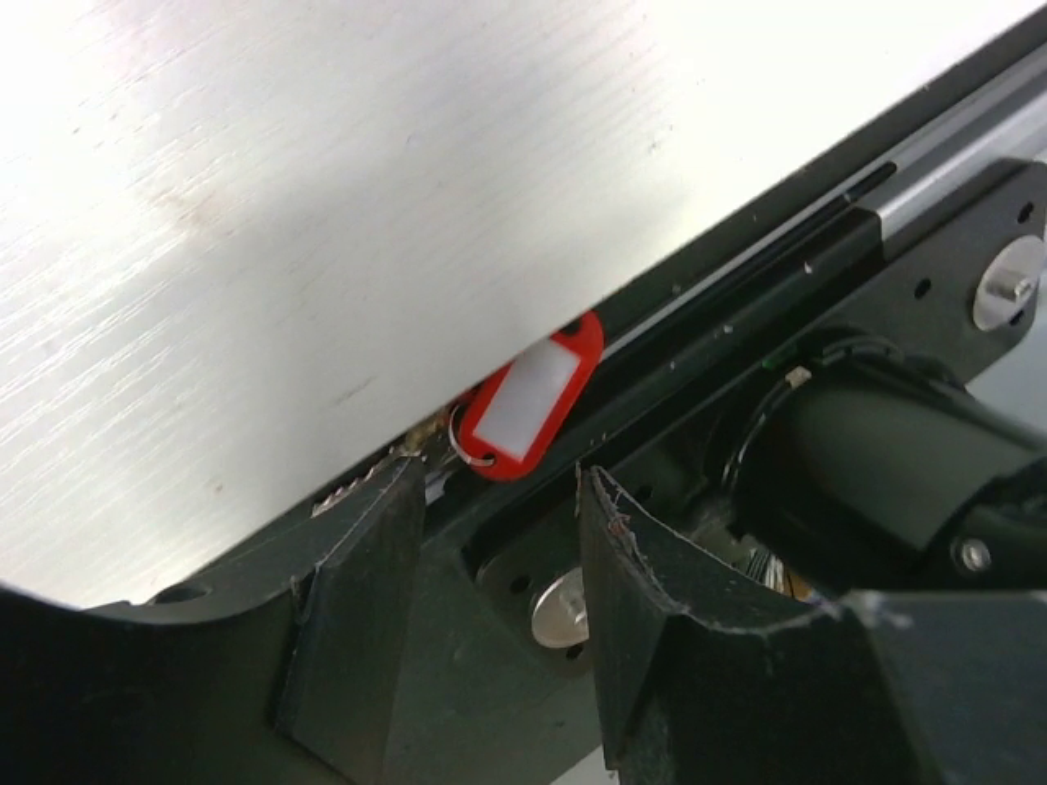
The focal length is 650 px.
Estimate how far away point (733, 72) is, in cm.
13.3
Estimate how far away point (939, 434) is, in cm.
14.2
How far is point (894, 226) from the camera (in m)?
0.18
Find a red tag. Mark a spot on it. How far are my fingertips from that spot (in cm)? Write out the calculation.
Where the fingertips would meet: pixel (498, 474), depth ~ 14.9 cm
Red tag: pixel (514, 417), depth ~ 15.5 cm
Forward = object depth - fingertip depth = 15.5 - 14.9 = 0.6 cm
Right of the fingertips ~ 0.4 cm
Down from the fingertips ~ -1.3 cm
Straight-line distance = sqrt(forward**2 + right**2 + down**2) = sqrt(0.6**2 + 0.4**2 + (-1.3)**2) = 1.5 cm
